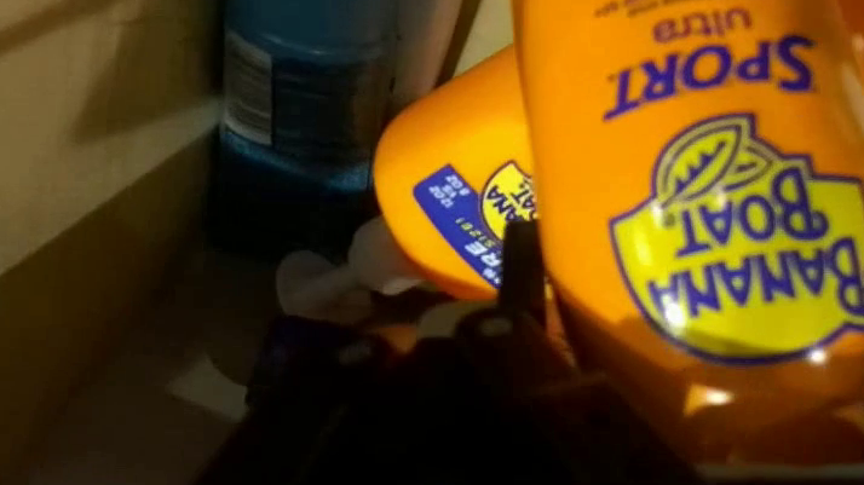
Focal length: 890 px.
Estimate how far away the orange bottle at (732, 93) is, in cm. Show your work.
True size ~ 5.4 cm
Edge pixels: (528, 121), (857, 77)
Apparent size = sqrt((857 - 528)**2 + (121 - 77)**2) = 332 px
Depth = focal length * true size / apparent size = 890 * 5.4 / 332 = 14.5 cm
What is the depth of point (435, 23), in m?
0.256
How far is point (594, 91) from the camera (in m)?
0.143
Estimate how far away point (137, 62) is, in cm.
21.3
